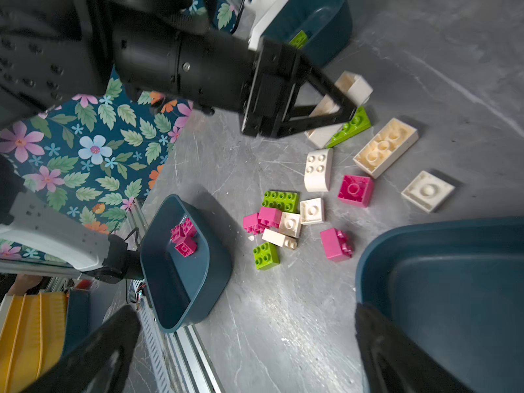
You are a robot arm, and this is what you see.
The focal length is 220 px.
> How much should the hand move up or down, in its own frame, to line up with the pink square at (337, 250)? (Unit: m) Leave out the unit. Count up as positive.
-0.085
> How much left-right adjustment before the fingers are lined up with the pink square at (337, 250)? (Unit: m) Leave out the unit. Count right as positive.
0.111
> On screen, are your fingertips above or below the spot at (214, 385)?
above
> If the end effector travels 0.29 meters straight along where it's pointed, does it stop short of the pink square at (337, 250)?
no
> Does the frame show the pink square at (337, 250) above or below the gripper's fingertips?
above
